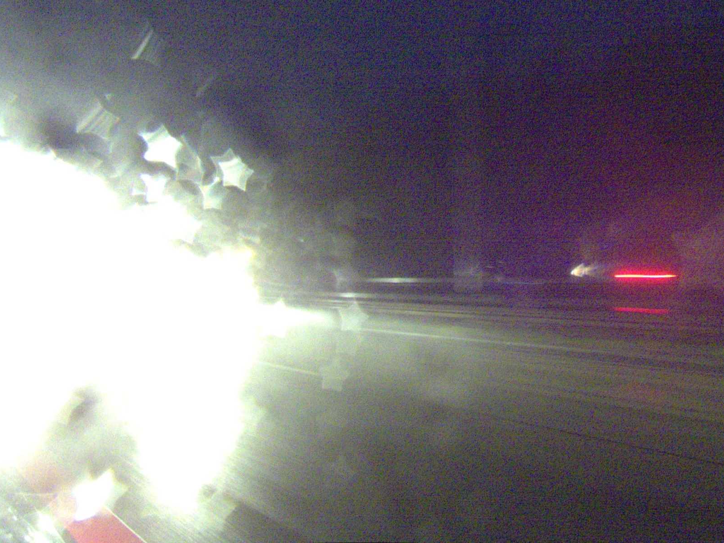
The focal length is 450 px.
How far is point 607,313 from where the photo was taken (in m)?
8.77

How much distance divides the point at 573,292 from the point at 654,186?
34353 mm

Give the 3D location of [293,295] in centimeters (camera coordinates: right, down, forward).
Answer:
(-238, 81, 1578)

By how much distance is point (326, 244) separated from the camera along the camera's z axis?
50.0m

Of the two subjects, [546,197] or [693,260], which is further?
[546,197]

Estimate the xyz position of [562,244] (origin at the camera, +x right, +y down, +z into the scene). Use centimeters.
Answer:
(1882, -252, 4218)

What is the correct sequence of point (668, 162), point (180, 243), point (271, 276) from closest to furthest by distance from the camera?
point (668, 162), point (271, 276), point (180, 243)

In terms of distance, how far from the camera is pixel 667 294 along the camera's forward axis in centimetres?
982

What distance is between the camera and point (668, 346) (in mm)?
7806

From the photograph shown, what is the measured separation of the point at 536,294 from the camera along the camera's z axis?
11.8m

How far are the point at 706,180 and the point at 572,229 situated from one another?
10.6m

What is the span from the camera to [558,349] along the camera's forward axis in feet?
29.0

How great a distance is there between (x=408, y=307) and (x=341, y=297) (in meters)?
2.83

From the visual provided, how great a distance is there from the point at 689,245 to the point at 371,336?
1659 inches

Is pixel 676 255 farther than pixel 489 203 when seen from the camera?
No

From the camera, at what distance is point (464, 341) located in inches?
400

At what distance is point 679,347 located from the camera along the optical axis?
766 cm

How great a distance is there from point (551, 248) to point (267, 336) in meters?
35.1

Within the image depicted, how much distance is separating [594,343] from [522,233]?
41.3 m

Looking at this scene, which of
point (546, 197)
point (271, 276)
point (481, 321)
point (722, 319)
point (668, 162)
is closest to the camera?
point (722, 319)

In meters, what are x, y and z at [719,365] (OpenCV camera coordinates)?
(5.63, 1.44, 7.03)

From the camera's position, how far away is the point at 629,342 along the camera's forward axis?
27.1 feet

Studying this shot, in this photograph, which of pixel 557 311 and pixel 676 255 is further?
pixel 676 255
